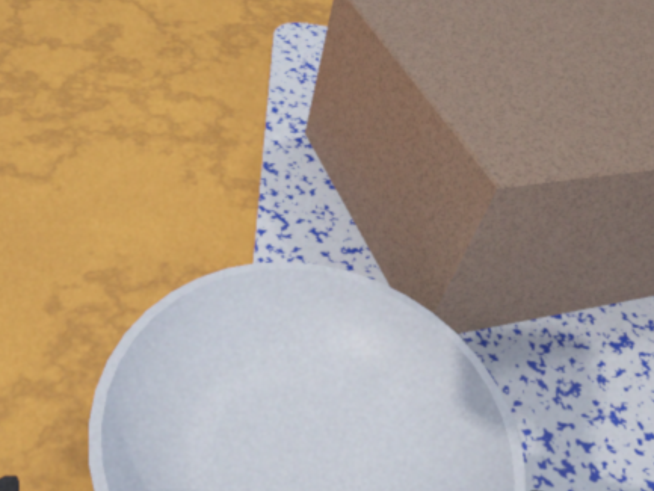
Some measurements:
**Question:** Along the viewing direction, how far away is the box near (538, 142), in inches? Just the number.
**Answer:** 8

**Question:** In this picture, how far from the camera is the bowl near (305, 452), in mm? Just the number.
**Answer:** 193

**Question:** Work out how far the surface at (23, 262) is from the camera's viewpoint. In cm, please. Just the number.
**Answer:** 23

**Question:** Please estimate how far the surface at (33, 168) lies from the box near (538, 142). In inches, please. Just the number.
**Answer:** 7

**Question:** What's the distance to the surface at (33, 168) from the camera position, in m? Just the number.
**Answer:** 0.26

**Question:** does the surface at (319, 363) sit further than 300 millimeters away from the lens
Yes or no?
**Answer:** No

